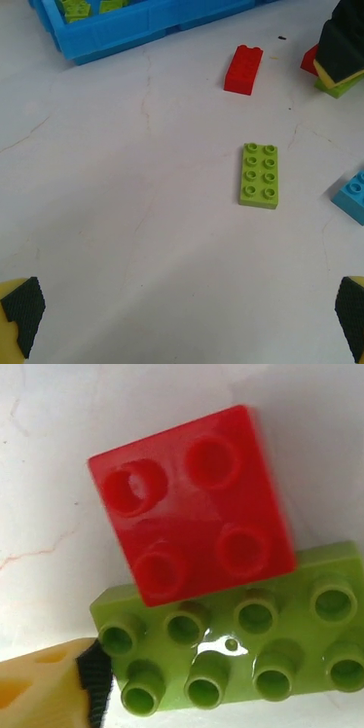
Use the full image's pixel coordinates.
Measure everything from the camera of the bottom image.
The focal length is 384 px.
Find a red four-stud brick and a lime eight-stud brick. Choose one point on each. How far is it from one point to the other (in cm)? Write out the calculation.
Red four-stud brick: at (191, 503), depth ~ 7.0 cm
Lime eight-stud brick: at (239, 644), depth ~ 8.9 cm
Difference across the image ~ 3.3 cm
Depth difference = 8.9 - 7.0 = 1.9 cm
Straight-line distance = sqrt(difference across the image**2 + depth difference**2) = sqrt(3.3**2 + 1.9**2) = 3.8 cm
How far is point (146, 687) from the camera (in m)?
0.09
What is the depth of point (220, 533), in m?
0.07
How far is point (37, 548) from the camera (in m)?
0.10
